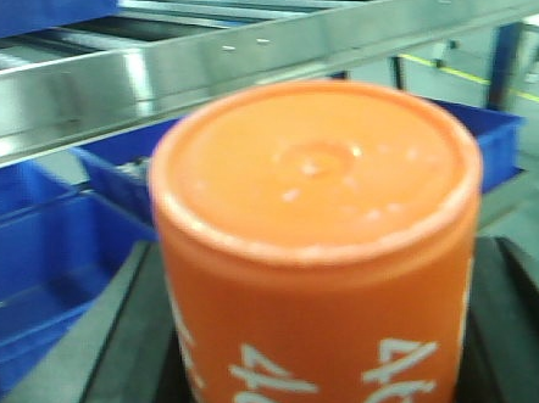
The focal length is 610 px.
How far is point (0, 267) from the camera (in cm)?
167.6
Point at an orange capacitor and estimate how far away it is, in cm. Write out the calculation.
Position in the image: (315, 210)
Edge pixels: (162, 253), (473, 253)
Size in the image = 473 - 162 = 311 px
Real size ≈ 4.1 cm
Depth = focal length * real size / size in the image = 610 * 4.1 / 311 = 8.0 cm
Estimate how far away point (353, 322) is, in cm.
7.3
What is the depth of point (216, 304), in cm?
7.4
